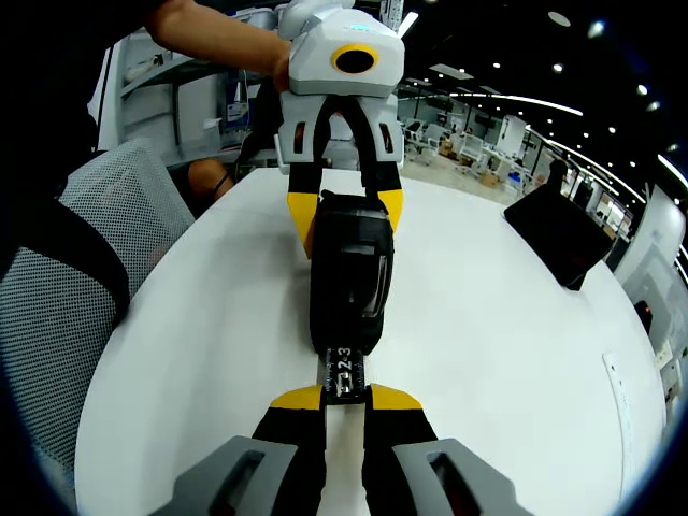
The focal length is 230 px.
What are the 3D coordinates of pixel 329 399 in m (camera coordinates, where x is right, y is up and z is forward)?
(-0.009, -0.071, 0.114)

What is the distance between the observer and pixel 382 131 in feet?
0.492

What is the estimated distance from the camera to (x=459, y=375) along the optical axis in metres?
0.143

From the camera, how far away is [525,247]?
0.313 metres

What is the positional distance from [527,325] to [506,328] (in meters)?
0.037

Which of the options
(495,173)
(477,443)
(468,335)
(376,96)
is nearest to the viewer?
(477,443)

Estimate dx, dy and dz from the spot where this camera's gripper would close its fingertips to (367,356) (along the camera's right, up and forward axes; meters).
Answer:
(0.010, 0.004, 0.025)

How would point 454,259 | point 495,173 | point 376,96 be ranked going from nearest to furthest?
point 376,96
point 454,259
point 495,173

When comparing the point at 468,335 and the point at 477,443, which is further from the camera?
the point at 468,335

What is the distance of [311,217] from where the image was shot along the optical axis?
0.155 m

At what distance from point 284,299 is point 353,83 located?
0.571ft

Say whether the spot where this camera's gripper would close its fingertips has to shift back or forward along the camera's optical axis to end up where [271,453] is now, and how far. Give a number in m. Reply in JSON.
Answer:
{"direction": "back", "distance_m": 0.078}

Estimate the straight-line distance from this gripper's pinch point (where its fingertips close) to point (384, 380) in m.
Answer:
0.027

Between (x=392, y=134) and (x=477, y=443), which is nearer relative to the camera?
(x=477, y=443)

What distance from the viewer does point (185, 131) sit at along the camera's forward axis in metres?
1.456

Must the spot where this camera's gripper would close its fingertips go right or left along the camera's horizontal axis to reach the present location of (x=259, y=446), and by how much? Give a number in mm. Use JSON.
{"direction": "left", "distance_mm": 30}

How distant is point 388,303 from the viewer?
0.188m

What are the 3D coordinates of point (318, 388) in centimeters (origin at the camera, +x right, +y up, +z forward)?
(-1.3, -5.5, 9.8)

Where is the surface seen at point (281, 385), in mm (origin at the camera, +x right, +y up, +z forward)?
(-41, -71, 127)

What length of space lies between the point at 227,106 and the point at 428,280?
275.7cm

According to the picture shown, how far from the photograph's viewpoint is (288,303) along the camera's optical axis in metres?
0.180

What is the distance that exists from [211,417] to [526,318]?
0.298m

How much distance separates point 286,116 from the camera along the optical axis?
0.453ft

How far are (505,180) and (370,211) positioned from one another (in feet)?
14.771

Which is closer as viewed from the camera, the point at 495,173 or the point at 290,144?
the point at 290,144

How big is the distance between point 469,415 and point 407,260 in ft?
0.531

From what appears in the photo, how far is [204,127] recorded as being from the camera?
0.794 meters
